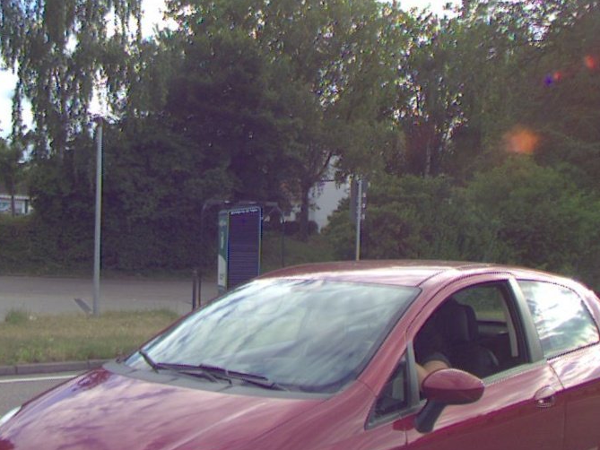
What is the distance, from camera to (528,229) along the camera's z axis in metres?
27.9

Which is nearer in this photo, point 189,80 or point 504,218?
point 504,218

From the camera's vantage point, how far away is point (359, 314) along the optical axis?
5.07 metres

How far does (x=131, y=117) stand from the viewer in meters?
32.7

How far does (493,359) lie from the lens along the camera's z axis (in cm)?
541

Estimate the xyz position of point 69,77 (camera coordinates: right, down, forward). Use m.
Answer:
(-9.68, -5.97, 36.54)

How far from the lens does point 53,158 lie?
112 ft

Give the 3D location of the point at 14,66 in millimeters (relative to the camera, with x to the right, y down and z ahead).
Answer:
(-11915, -6381, 35987)

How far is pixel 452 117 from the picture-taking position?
185 ft

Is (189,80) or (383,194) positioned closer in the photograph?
(383,194)

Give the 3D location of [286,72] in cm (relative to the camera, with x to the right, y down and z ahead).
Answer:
(-70, -628, 3870)

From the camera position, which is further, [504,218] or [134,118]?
[134,118]

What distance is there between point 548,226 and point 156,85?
1658 centimetres

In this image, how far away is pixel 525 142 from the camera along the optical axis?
1425 inches

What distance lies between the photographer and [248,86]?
36738mm

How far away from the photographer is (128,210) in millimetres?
34678

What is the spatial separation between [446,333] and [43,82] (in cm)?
3112

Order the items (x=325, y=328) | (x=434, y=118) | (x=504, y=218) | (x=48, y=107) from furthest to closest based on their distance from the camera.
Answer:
1. (x=434, y=118)
2. (x=48, y=107)
3. (x=504, y=218)
4. (x=325, y=328)

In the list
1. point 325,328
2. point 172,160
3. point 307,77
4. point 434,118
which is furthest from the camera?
point 434,118

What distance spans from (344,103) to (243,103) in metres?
10.8

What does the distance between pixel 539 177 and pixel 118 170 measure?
14.9 m

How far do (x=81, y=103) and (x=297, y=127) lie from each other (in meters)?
8.86

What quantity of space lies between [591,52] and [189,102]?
14.9m
